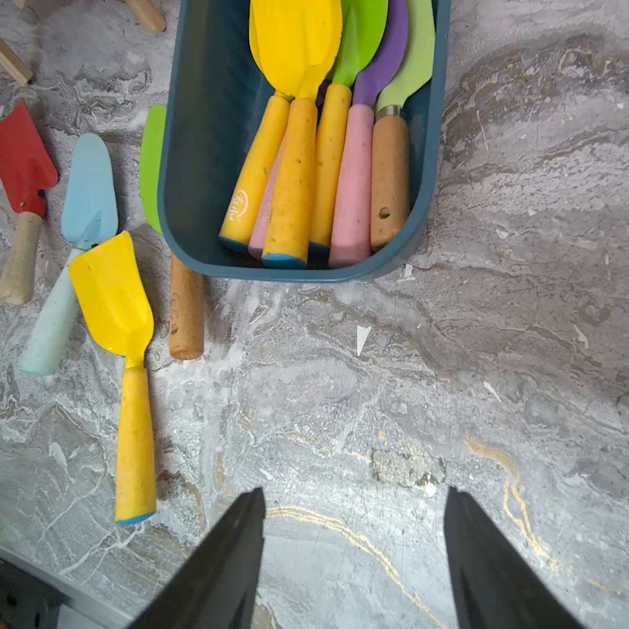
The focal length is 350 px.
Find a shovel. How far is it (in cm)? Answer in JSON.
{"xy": [102, 269], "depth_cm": 28.5}
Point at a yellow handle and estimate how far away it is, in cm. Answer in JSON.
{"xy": [134, 459], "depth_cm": 25.3}
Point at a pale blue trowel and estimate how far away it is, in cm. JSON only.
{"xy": [89, 213], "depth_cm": 31.4}
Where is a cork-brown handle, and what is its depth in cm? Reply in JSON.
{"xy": [389, 162], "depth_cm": 20.1}
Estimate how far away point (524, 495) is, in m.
0.194
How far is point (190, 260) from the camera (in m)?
0.199
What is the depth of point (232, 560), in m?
0.072
